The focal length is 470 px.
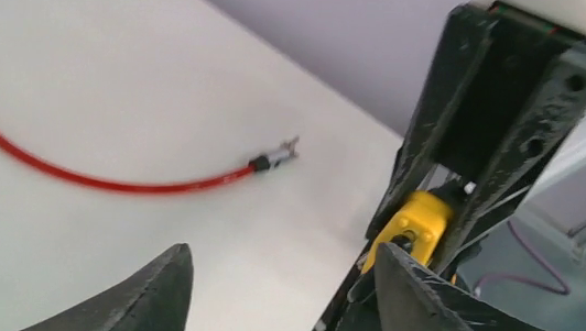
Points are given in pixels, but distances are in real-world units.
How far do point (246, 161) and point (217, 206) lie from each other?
9.5 cm

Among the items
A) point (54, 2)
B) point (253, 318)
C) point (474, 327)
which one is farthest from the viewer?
point (54, 2)

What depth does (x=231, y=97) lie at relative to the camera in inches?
29.24

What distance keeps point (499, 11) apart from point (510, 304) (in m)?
0.56

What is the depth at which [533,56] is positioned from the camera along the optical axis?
0.22 metres

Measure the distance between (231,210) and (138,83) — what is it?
24.4 cm

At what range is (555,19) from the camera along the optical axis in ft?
0.72

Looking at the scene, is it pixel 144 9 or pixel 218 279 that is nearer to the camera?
pixel 218 279

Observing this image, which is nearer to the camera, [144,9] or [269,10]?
[144,9]

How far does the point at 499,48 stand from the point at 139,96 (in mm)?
542

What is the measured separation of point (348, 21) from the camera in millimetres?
844

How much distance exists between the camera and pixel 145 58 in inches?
28.70

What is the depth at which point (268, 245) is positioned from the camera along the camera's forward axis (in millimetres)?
580

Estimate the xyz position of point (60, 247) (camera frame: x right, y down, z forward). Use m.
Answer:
(-0.241, 0.086, 0.482)

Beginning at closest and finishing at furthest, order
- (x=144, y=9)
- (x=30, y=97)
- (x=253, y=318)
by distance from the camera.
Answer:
(x=253, y=318) < (x=30, y=97) < (x=144, y=9)

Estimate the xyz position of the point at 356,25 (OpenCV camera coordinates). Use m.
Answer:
(0.110, -0.243, 0.842)

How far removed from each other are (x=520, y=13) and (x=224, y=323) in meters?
0.40

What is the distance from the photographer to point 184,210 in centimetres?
57.0

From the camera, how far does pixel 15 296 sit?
17.15 inches

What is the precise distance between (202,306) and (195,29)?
0.51 metres

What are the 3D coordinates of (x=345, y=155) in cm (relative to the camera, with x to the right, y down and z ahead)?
(8.2, -1.5, 75.0)

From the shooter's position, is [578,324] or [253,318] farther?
[578,324]

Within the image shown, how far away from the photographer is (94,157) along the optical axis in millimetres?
572
